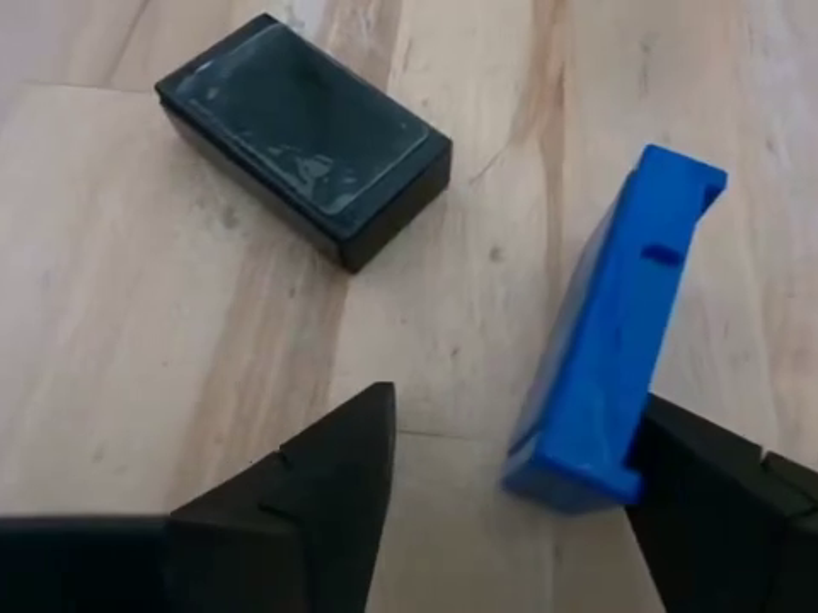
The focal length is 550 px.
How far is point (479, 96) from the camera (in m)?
0.143
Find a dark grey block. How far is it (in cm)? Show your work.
Position in the image: (307, 138)
Endpoints: (207, 51), (414, 217)
Apparent size = sqrt((414 - 207)^2 + (217 - 51)^2) = 265 px
Physical size ≈ 5.9 cm
Depth = focal length * physical size / apparent size = 550 * 5.9 / 265 = 12.2 cm
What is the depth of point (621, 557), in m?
0.101
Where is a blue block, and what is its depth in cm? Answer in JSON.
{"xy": [614, 332], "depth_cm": 7.9}
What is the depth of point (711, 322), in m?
0.121
